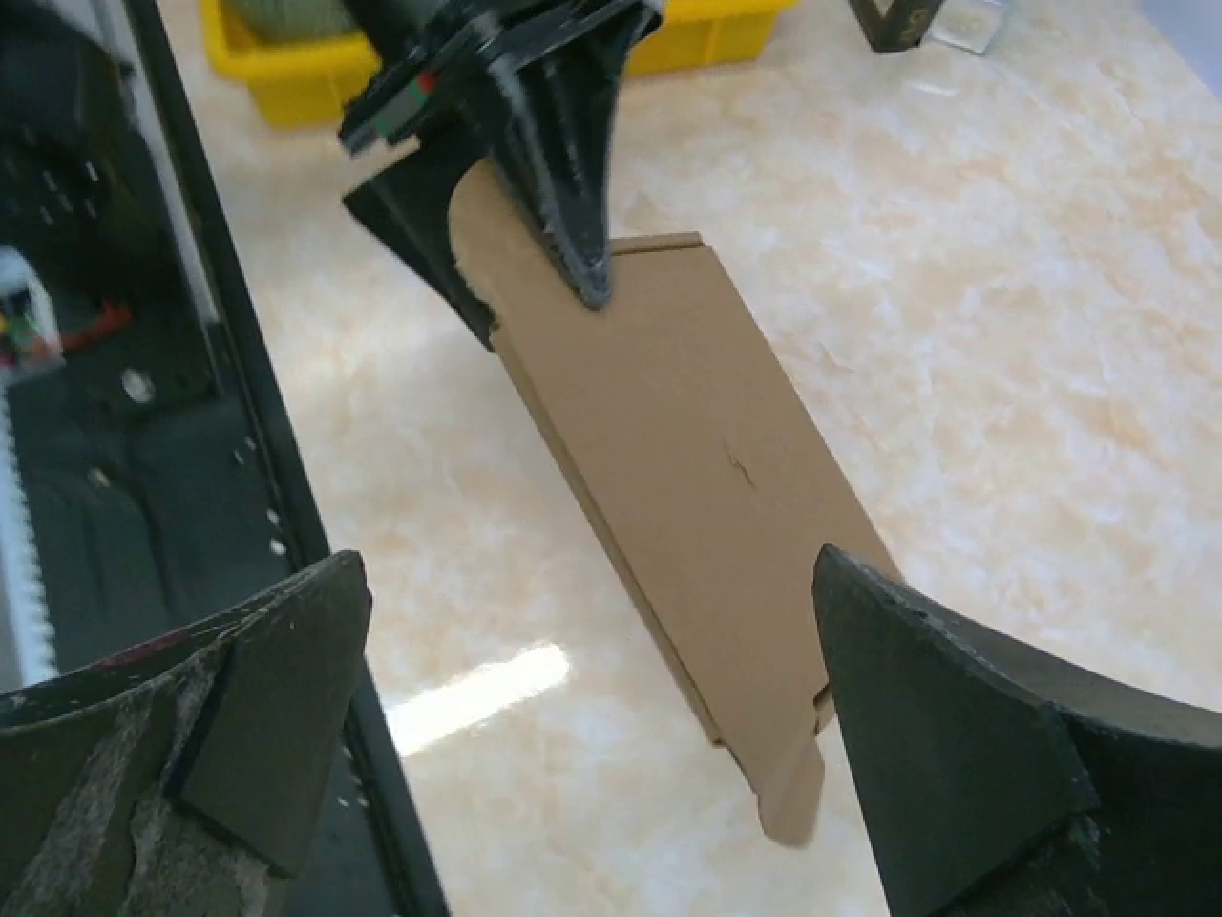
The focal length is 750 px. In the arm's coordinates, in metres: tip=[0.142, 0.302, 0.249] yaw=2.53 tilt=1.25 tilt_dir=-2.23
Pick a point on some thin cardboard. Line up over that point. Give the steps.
Thin cardboard: at (690, 449)
Going straight down, the gripper lands at: (533, 681)
Gap right in the image ~ 0.043 m
Gap up in the image ~ 0.062 m
Image right, in the arm's axes = (cos(yaw), sin(yaw)) = (cos(2.53), sin(2.53)) = (-0.819, 0.574)
Image up, in the arm's axes = (-sin(yaw), cos(yaw)) = (-0.574, -0.819)
Move = gap right * image right + gap up * image up = 0.043 * (-0.819, 0.574) + 0.062 * (-0.574, -0.819) = (-0.071, -0.026) m
Target = tip + move = (0.142, 0.302) + (-0.071, -0.026) = (0.071, 0.276) m
Length of the move = sqrt((-0.071)**2 + (-0.026)**2) = 0.076 m
Lined up to begin with (within 0.02 m)? 0.076 >= 0.02, so no
